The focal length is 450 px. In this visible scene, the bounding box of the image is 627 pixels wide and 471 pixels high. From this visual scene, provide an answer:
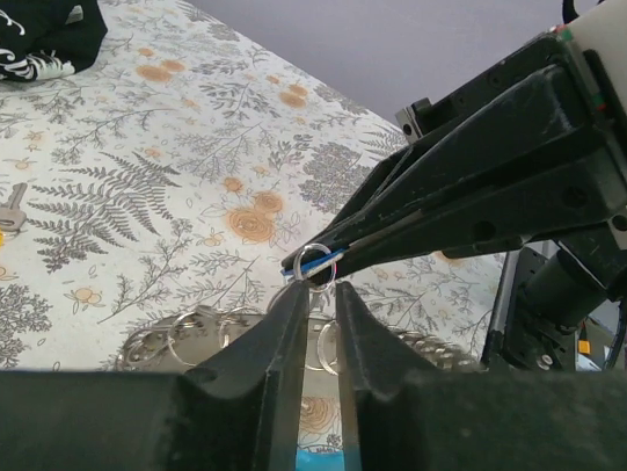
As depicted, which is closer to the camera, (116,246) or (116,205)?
(116,246)

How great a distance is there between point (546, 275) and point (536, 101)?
0.35m

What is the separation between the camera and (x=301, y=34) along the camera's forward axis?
738mm

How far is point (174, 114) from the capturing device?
0.49 metres

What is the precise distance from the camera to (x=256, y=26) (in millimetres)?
766

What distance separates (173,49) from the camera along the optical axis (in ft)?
2.00

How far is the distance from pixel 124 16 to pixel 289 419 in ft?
2.24

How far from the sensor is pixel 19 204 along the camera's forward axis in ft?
1.10

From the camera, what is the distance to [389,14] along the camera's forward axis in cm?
66.4

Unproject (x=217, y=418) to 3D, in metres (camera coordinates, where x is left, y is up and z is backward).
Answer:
(0.009, -0.018, -0.045)

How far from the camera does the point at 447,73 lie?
66.4 cm

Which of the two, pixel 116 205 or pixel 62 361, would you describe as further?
pixel 116 205

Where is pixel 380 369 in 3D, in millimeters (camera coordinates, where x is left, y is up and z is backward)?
(-12, -23, -78)

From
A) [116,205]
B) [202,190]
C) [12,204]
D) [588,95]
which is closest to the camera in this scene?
[588,95]

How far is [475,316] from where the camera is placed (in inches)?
16.71

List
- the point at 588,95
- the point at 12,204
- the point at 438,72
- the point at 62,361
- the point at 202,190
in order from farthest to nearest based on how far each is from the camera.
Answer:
the point at 438,72 → the point at 202,190 → the point at 12,204 → the point at 62,361 → the point at 588,95

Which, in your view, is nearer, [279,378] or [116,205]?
[279,378]

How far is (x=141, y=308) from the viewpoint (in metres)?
0.31

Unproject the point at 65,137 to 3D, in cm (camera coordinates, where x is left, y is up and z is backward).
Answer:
(22.0, 8.7, -40.5)

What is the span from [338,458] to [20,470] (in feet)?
0.90

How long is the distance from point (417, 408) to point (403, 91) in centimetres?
72.3

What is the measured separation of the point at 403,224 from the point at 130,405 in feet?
0.48

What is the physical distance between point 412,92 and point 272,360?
0.68 m
